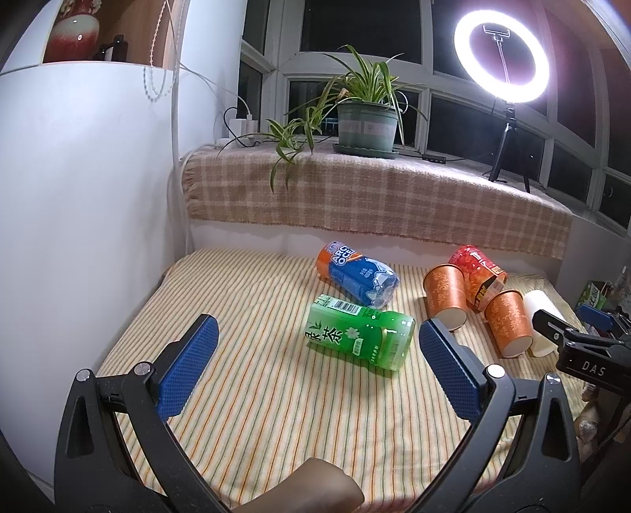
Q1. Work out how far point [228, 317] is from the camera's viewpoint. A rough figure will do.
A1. ~32 cm.

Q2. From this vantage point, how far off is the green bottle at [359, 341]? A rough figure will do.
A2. ~24 cm.

